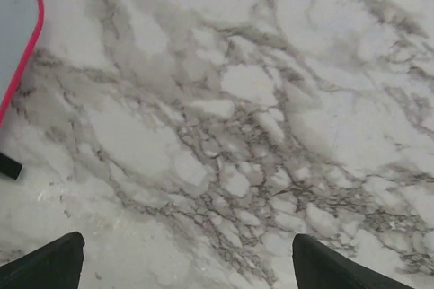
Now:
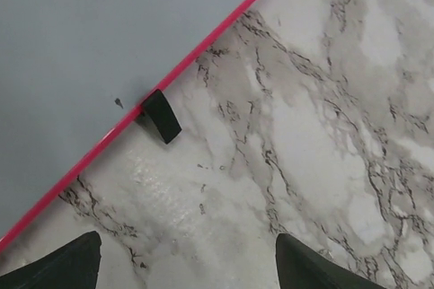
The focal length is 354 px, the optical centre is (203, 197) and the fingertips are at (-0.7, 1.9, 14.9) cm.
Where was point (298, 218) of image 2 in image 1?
[141, 189]
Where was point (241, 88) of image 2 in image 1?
[57, 113]
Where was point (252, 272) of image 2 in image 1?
[124, 241]
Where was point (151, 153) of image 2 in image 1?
[8, 190]
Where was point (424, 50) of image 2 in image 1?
[184, 30]
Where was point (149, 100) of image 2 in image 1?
out of view
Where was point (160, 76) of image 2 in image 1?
out of view
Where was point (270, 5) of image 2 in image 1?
[52, 40]
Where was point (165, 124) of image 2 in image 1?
[6, 166]
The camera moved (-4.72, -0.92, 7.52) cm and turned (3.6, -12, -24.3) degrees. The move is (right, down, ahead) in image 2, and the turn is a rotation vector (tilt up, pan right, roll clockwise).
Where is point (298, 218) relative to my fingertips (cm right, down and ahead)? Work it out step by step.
In image 1: (141, 189)
Lens distortion: small
With the camera's turn undone = (141, 189) rotated by (-3.6, 12, 24.3) degrees = (218, 202)
Shift in x = 218 - 298 = -80 px
Pixels from centre = 218 - 203 = 15 px
Depth = (focal length · move right - pixels from centre · move ahead) / shift = (354 · (-4.72) - 15 · 7.52) / (-80) = (-1670.88 - 112.8) / (-80) = -1783.68 / (-80) = 22.3 cm
Right of the camera = (x - centre x) · depth / focal length = (298 - 203) · 22.3 / 354 = 6.0 cm
Down from the camera = (y - centre y) · depth / focal length = (218 - 197) · 22.3 / 354 = 1.3 cm
Offset = (right, down, depth) - fingertips = (6.0, 1.3, 22.3) - (-0.7, 1.9, 14.9) = (6.7, -0.6, 7.4) cm
Is that point where the fingertips would close? no
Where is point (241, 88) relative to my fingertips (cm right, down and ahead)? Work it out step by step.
In image 1: (57, 113)
Lens distortion: small
With the camera's turn undone = (57, 113) rotated by (-3.6, 12, 24.3) degrees = (176, 105)
Shift in x = 176 - 241 = -65 px
Pixels from centre = 176 - 203 = -27 px
Depth = (focal length · move right - pixels from centre · move ahead) / shift = (354 · (-4.72) - (-27) · 7.52) / (-65) = (-1670.88 - (-203.04)) / (-65) = -1467.84 / (-65) = 22.6 cm
Right of the camera = (x - centre x) · depth / focal length = (241 - 203) · 22.6 / 354 = 2.4 cm
Down from the camera = (y - centre y) · depth / focal length = (88 - 197) · 22.6 / 354 = -7.0 cm
Offset = (right, down, depth) - fingertips = (2.4, -7.0, 22.6) - (-0.7, 1.9, 14.9) = (3.1, -8.9, 7.7) cm
Is that point where the fingertips would close? no
